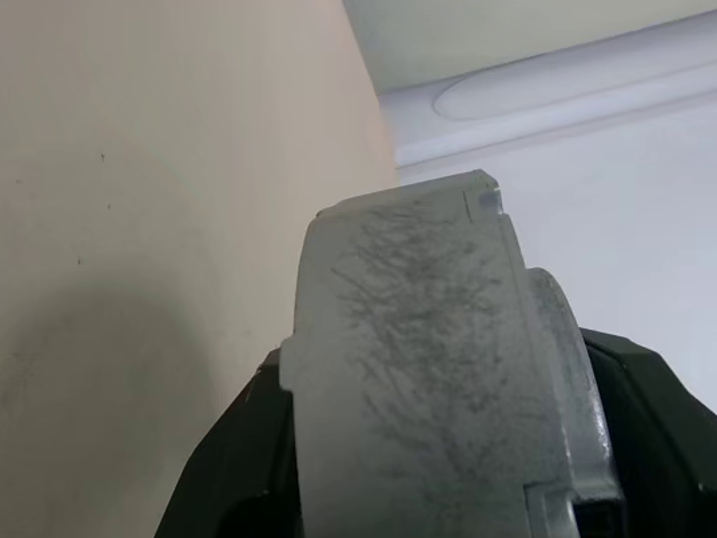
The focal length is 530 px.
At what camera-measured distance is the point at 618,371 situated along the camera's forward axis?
7.1 cm

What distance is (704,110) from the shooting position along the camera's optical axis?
82.9cm

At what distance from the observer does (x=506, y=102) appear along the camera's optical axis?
95.1 centimetres

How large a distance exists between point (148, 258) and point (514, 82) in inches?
36.26

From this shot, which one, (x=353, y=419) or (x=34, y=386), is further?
(x=34, y=386)

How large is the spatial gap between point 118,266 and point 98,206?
0.059 feet

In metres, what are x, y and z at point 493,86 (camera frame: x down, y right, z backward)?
(-0.333, 0.246, -0.966)

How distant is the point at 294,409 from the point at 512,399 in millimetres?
26

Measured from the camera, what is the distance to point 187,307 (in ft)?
0.60

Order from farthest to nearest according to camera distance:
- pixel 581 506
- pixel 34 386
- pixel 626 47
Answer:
pixel 626 47 > pixel 34 386 > pixel 581 506

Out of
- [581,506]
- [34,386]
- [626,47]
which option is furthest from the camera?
[626,47]

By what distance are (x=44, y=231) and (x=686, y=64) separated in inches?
39.53

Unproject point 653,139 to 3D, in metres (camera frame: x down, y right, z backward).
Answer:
(-0.212, 0.483, -0.849)

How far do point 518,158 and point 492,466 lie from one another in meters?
0.93

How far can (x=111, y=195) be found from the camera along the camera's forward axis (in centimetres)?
16.0

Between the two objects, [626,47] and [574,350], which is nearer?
[574,350]

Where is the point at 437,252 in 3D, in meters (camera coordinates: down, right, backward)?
(-0.002, 0.011, -0.074)

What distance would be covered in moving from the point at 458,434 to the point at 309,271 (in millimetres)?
31

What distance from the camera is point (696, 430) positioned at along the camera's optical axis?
60 mm

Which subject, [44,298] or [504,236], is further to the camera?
[44,298]

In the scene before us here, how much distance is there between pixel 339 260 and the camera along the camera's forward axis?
0.08 meters

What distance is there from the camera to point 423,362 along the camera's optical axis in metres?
0.07

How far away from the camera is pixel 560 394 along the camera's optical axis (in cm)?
6.4
